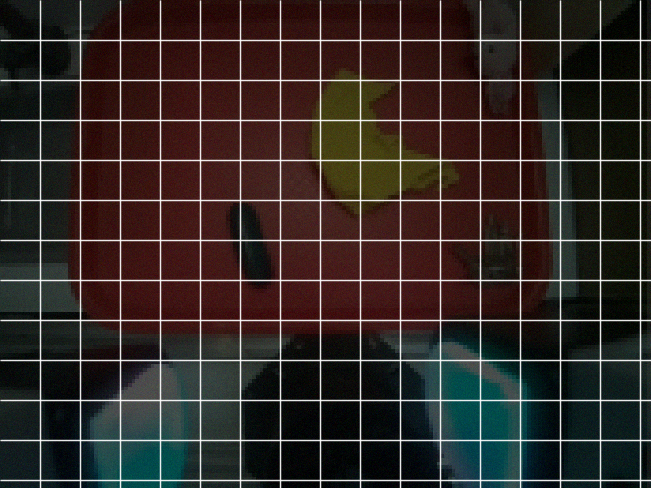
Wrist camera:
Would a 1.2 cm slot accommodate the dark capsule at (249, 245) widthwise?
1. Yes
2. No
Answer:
2
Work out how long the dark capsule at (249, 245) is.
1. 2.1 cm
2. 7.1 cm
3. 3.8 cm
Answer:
2
